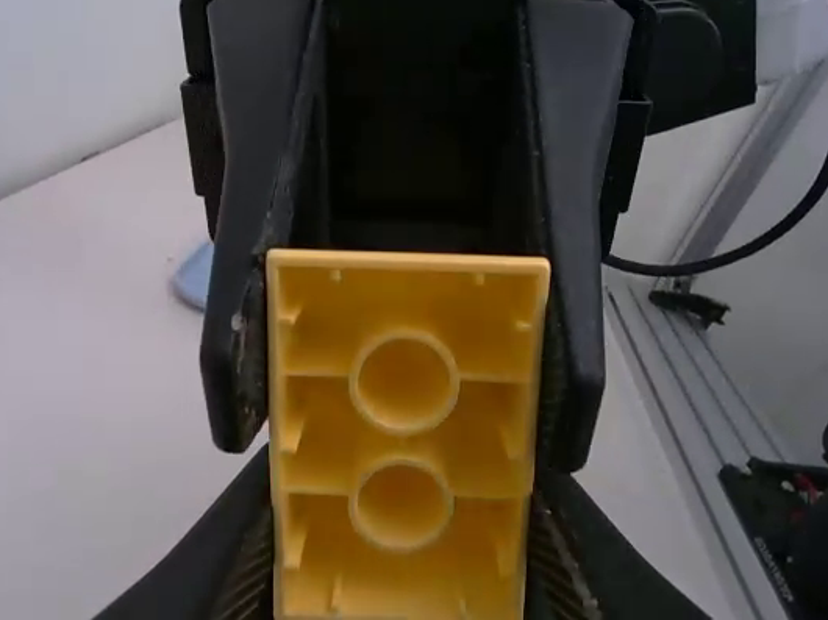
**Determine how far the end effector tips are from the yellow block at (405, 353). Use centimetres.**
3.2 cm

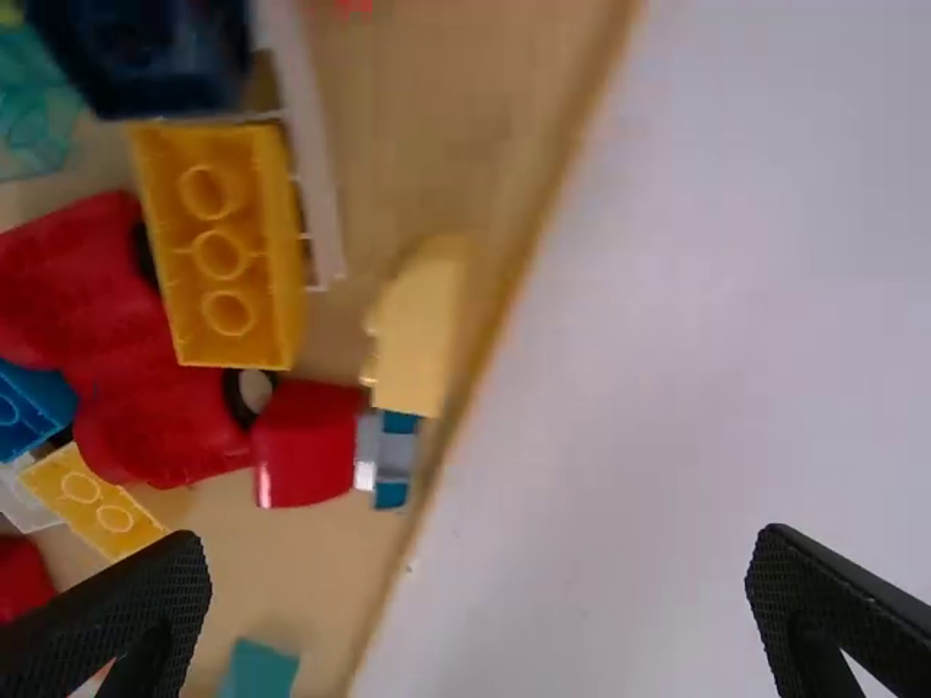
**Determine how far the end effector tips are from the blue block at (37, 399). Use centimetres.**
17.3 cm

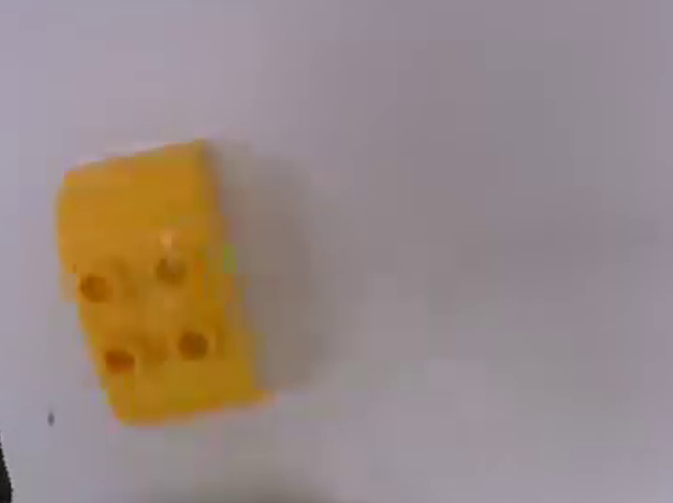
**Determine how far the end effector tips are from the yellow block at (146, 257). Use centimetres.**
6.2 cm

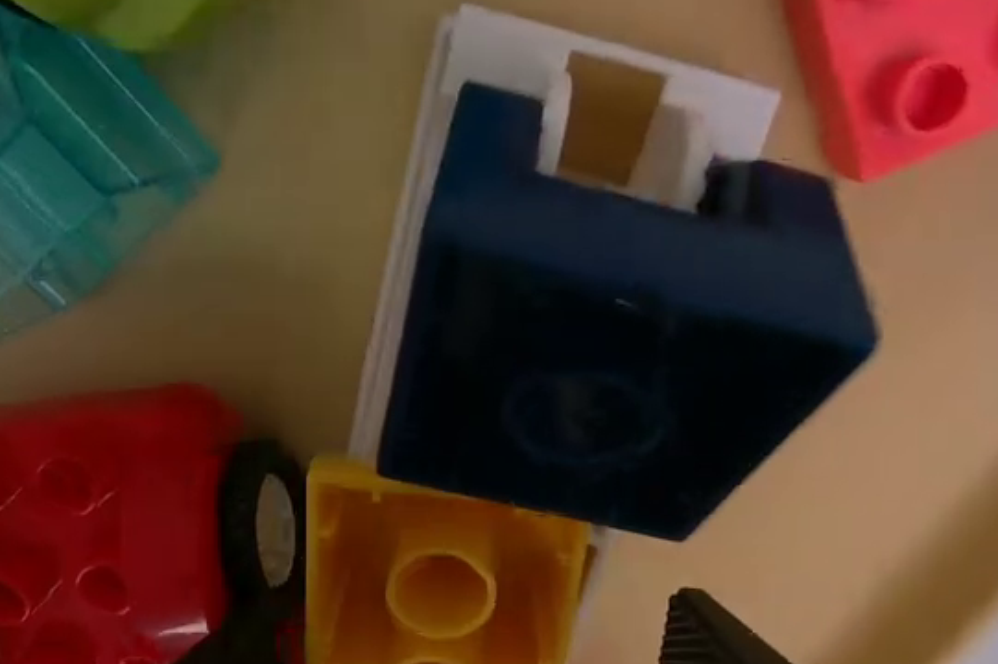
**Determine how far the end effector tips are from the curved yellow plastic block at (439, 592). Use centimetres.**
1.2 cm

